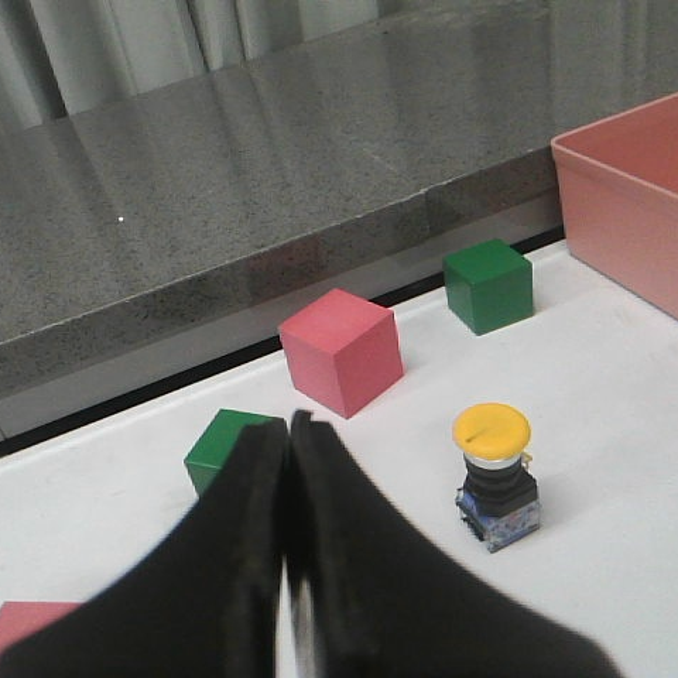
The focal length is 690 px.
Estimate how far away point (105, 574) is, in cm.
42.8
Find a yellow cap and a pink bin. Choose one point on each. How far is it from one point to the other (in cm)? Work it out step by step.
Yellow cap: at (492, 431), depth: about 34.9 cm
Pink bin: at (656, 212), depth: about 46.3 cm
Gap in the image plane: about 18.9 cm
Depth gap = 46.3 - 34.9 = 11.4 cm
Straight-line distance = sqrt(gap in the image plane^2 + depth gap^2) = sqrt(18.9^2 + 11.4^2) = 22.1 cm
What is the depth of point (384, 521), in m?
0.084
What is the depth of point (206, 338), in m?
0.555
